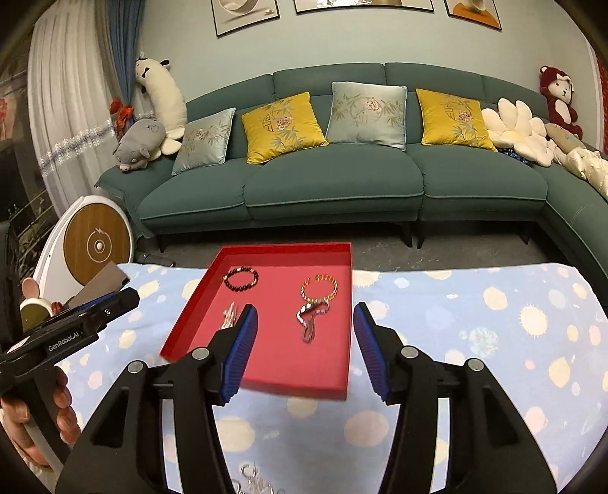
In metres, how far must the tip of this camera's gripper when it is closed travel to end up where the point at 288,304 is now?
0.233

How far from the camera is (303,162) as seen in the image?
0.962m

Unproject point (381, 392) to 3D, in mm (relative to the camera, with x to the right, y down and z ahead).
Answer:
(27, 52, 68)

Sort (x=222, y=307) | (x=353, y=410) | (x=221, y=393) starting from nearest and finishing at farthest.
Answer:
(x=221, y=393), (x=353, y=410), (x=222, y=307)

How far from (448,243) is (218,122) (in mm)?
1421

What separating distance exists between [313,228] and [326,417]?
1.073 meters

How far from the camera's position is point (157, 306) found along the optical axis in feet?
1.261

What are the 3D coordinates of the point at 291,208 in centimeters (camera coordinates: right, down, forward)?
(-5.0, -14.6, 88.3)

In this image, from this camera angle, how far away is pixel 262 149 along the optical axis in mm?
1110

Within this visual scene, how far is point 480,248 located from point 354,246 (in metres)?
0.635

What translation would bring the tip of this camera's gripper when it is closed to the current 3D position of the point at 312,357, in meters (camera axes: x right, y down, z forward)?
(0.009, 0.105, 0.146)

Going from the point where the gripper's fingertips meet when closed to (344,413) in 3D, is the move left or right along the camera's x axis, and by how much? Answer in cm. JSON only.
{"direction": "right", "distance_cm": 4.3}

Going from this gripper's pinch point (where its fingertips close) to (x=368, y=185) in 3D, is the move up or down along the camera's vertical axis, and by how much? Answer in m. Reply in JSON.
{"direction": "up", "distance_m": 0.254}

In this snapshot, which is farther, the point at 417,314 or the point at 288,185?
the point at 288,185

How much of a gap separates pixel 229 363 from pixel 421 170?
91.8 cm

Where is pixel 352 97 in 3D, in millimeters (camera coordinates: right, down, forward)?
(249, -775, 1019)

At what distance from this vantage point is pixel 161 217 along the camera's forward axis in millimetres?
1028

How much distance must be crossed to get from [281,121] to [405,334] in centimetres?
115.4

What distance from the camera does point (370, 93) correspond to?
3.220ft

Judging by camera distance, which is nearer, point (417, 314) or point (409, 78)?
point (417, 314)

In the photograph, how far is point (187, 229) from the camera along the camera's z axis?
108.3 cm

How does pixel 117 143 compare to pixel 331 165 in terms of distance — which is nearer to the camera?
pixel 331 165

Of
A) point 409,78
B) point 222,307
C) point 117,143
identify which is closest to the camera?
point 222,307

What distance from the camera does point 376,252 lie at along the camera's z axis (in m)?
1.012

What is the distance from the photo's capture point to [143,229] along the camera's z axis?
113.5 cm

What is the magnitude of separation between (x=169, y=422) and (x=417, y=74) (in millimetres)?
1722

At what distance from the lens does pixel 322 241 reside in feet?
3.728
